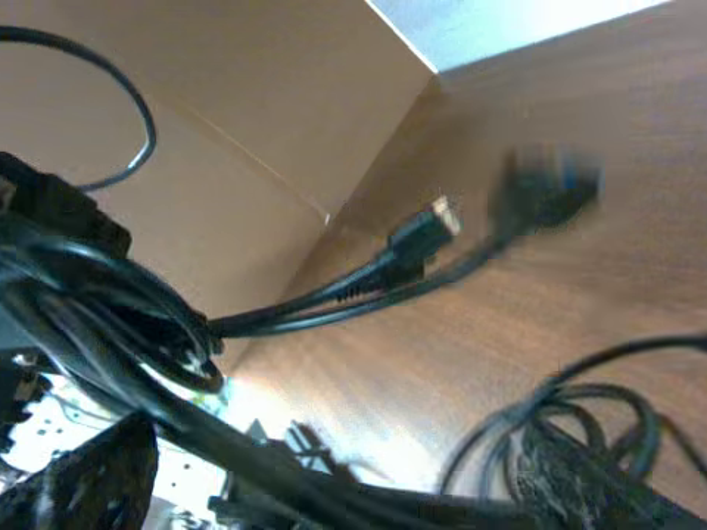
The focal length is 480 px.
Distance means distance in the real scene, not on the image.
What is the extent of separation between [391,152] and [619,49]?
469 millimetres

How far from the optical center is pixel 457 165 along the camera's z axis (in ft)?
2.59

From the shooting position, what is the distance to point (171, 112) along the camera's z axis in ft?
2.85

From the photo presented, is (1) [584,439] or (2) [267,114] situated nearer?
(1) [584,439]

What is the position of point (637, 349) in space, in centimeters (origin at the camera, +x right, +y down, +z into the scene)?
(24.0, 7.2, 40.8)

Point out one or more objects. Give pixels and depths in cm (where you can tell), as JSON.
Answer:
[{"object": "taut strand", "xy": [243, 440]}, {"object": "cardboard-coloured wall", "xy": [243, 119], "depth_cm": 92.5}, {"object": "metal-tipped plug", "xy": [427, 223]}]

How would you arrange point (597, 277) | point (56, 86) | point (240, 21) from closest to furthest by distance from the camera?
1. point (597, 277)
2. point (56, 86)
3. point (240, 21)

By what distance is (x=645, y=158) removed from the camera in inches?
20.18

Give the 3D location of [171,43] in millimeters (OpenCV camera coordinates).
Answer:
(-328, -400, 849)

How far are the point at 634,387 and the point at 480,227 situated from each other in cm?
30.8

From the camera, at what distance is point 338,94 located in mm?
998

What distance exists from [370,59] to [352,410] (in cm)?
73.5

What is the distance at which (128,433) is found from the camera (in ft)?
0.27

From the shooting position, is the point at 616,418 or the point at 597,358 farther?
the point at 597,358

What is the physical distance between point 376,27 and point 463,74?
8.44 inches

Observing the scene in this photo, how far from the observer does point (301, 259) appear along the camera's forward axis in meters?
1.03

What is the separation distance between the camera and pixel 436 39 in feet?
3.19

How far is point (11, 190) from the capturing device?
0.19 metres
